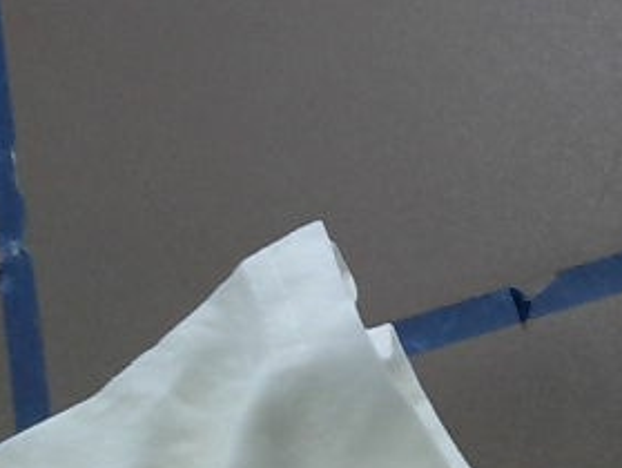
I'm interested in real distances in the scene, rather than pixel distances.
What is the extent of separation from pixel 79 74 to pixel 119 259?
66mm

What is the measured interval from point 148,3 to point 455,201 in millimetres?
118

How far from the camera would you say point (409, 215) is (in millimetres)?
255

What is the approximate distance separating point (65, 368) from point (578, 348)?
4.92 inches

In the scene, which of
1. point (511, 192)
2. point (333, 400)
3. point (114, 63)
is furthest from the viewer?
point (114, 63)

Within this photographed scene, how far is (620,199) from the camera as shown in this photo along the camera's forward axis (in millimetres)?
243

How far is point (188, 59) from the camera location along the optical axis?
0.298 meters

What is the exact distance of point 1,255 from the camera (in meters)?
0.280

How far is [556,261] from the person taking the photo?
239 mm

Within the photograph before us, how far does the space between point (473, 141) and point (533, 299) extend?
4.7 centimetres

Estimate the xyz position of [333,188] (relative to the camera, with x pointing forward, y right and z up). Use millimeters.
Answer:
(265, 6, 11)

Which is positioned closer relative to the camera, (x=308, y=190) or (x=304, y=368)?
(x=304, y=368)

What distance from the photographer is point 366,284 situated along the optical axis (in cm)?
24.8

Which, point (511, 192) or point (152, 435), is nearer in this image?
point (152, 435)

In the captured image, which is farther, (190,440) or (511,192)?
(511,192)

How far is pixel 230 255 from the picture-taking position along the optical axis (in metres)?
0.262

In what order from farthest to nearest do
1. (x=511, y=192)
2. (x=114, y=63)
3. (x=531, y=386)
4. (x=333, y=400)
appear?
(x=114, y=63), (x=511, y=192), (x=531, y=386), (x=333, y=400)

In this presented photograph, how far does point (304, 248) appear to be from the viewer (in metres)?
0.225

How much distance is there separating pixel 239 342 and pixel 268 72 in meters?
0.095

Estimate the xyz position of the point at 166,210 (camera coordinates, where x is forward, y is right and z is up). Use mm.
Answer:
(274, -38, 6)

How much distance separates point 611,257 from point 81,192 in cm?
14.1

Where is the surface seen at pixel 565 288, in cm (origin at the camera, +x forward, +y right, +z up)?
(23.5, 5.8, -1.3)

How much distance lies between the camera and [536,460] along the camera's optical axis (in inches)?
8.52
